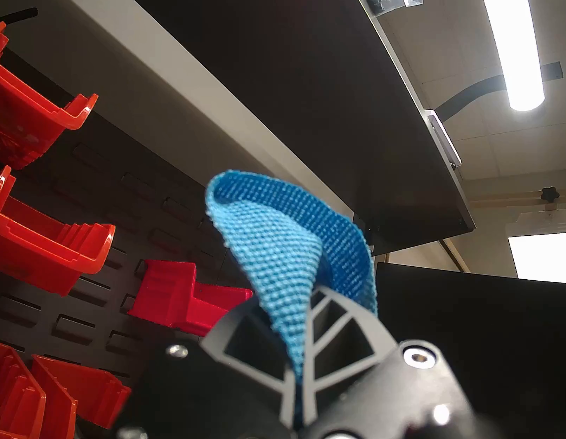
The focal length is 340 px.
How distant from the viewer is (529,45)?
522 mm

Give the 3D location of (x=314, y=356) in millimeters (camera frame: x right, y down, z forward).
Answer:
(8, 35, 87)

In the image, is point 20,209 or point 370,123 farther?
point 370,123

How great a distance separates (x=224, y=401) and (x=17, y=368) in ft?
1.125

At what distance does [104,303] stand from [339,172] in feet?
1.788

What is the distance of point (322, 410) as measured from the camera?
0.070 meters

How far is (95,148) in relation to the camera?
0.440 m

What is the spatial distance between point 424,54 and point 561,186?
1526 mm

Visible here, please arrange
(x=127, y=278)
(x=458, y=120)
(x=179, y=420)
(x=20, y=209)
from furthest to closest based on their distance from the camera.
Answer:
1. (x=458, y=120)
2. (x=127, y=278)
3. (x=20, y=209)
4. (x=179, y=420)

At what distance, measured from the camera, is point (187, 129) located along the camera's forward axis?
27.15 inches

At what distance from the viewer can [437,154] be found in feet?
2.020

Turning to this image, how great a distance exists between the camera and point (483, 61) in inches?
61.25

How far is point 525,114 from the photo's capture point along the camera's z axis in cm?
190.5

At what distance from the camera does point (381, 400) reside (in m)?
0.069

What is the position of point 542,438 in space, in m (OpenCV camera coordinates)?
(0.466, 0.408, 0.523)

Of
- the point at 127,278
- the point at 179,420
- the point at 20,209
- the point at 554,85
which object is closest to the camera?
the point at 179,420

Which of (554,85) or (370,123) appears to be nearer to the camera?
(370,123)

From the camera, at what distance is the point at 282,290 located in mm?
102

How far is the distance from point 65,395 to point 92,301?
0.165 meters

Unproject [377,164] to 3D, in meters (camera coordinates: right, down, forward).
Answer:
(0.199, -0.114, 0.706)

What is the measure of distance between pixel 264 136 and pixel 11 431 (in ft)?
2.515

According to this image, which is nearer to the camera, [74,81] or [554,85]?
[74,81]

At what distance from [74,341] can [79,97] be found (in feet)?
0.956
